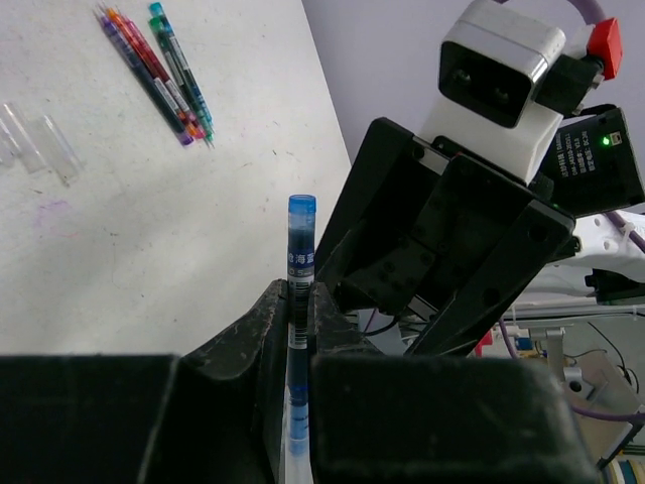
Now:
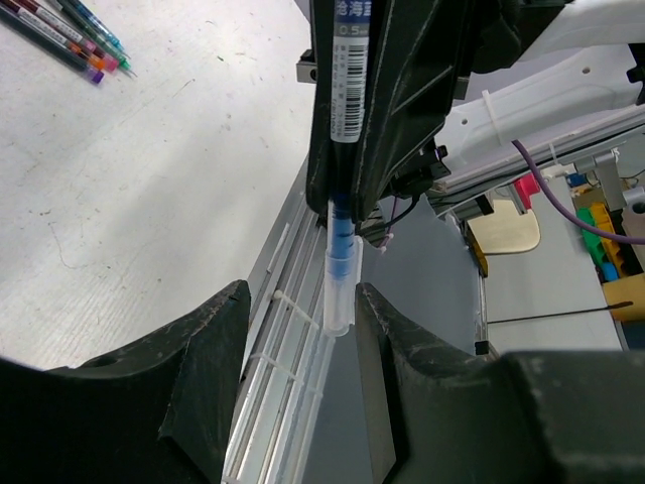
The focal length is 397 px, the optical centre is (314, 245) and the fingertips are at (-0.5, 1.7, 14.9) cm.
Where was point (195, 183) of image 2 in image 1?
[226, 246]
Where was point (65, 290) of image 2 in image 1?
[105, 304]
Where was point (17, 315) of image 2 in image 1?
[64, 313]
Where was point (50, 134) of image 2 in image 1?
[140, 173]
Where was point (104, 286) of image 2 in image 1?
[133, 311]
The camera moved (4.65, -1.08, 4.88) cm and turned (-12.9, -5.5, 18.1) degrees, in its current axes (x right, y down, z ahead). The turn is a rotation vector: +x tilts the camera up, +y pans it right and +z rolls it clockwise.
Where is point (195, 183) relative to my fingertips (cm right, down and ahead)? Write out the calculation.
Match in image 1: (226, 246)
Lens distortion: small
Corrected for the turn = (226, 246) rotated by (12.9, 5.5, -18.1) degrees = (254, 179)
Disparity in x = 254 - 195 = 59 px
Pixels from centre = 254 - 314 = -60 px
Depth = (focal length * move right - pixels from centre * move ahead) / disparity = (397 * 4.65 - (-60) * 4.88) / 59 = (1846.05 - (-292.8)) / 59 = 2138.85 / 59 = 36.3 cm
Right of the camera: about -11.0 cm
Down from the camera: about -5.8 cm
From the fingertips = (right, down, depth) - fingertips = (-11.0, -5.8, 36.3) - (-0.5, 1.7, 14.9) = (-10.5, -7.5, 21.4) cm
Is that point where the fingertips would close? no
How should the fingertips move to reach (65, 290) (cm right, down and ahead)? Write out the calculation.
Match in image 1: (105, 304)
Lens distortion: small
Corrected for the turn = (105, 304) rotated by (12.9, 5.5, -18.1) degrees = (168, 267)
Disparity in x = 168 - 65 = 103 px
Pixels from centre = 168 - 314 = -146 px
Depth = (focal length * move right - pixels from centre * move ahead) / disparity = (397 * 4.65 - (-146) * 4.88) / 103 = (1846.05 - (-712.48)) / 103 = 2558.53 / 103 = 24.8 cm
Right of the camera: about -15.8 cm
Down from the camera: about 2.9 cm
From the fingertips = (right, down, depth) - fingertips = (-15.8, 2.9, 24.8) - (-0.5, 1.7, 14.9) = (-15.3, 1.2, 9.9) cm
Is that point where the fingertips would close? no
